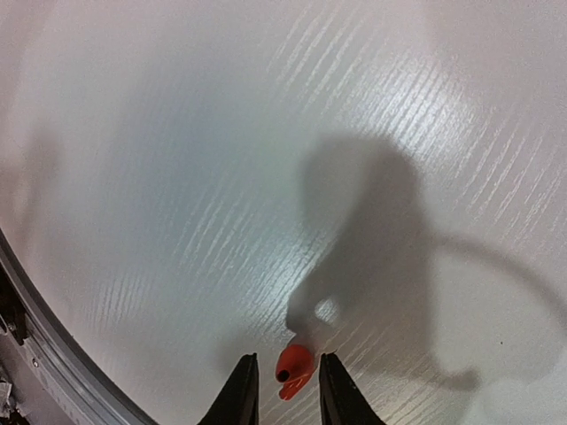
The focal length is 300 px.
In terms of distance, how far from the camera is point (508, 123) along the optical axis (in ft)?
0.241

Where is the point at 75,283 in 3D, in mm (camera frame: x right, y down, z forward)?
(-133, 46, 158)

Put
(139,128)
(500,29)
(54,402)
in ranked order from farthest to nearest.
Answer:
(54,402) > (139,128) > (500,29)

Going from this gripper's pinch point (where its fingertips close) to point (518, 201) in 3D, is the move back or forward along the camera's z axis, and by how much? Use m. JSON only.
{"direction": "back", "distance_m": 0.017}

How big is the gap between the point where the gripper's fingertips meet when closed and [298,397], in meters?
0.037

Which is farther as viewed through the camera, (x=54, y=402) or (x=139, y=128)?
(x=54, y=402)

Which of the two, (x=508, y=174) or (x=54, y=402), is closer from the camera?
(x=508, y=174)

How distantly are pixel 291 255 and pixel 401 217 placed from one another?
4.0 centimetres

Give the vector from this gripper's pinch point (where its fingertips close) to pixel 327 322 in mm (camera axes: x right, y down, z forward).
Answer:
(14, -12, 11)

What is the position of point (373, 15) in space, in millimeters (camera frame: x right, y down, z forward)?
(29, -64, 81)

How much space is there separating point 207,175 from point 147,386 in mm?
140

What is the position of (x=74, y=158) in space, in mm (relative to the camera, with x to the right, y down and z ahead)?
(-116, -30, 138)

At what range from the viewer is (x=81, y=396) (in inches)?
7.79

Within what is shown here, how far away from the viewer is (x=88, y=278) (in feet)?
0.495

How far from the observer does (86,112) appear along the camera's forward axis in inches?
5.11

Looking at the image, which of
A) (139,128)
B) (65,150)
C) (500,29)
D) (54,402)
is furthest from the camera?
(54,402)

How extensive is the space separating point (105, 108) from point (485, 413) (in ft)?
0.732

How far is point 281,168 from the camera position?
0.330ft

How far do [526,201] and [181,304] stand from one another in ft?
0.464

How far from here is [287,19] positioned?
0.090m

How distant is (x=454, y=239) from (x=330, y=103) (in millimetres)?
59

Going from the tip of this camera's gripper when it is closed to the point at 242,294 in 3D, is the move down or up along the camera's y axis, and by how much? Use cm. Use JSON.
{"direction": "up", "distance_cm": 2.0}

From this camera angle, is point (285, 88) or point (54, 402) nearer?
point (285, 88)

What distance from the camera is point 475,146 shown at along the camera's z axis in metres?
0.079

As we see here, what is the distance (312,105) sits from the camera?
0.093m

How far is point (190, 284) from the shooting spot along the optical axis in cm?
12.2
